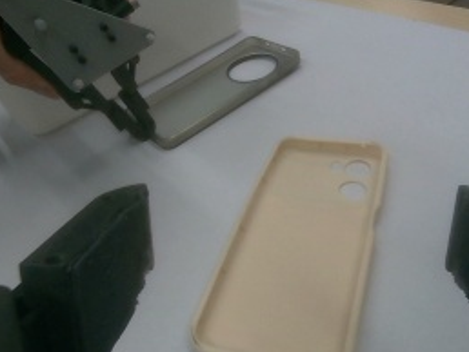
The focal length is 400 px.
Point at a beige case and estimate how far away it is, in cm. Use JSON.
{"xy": [277, 318], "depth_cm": 20.4}
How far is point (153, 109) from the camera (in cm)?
36.9
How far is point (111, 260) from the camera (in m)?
0.075
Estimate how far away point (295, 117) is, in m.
0.330
